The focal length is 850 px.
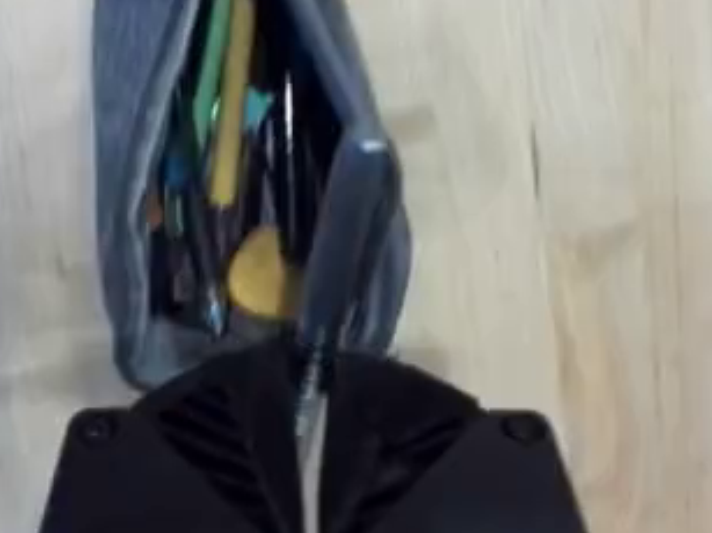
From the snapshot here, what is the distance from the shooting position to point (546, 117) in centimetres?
38.8

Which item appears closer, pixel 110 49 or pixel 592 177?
pixel 110 49

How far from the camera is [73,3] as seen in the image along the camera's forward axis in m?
0.347

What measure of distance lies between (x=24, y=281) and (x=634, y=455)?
0.281 meters

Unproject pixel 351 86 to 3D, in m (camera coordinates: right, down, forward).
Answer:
(-0.002, -0.059, 0.280)

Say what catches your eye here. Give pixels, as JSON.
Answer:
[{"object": "pen", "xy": [344, 246]}]

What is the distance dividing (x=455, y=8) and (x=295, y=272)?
140 mm

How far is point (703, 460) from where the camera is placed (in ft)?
1.317

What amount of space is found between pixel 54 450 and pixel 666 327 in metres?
0.277

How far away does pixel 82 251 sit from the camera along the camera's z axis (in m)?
0.347

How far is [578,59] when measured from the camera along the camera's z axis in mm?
391

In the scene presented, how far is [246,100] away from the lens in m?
0.331

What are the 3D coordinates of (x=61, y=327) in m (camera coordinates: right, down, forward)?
(-0.122, 0.025, 0.344)

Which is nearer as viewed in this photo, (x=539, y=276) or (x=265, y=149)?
(x=265, y=149)

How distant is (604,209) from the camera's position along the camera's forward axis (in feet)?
1.289

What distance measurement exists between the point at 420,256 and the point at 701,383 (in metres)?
0.147

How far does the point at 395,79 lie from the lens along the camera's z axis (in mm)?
374

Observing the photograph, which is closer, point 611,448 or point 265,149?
point 265,149
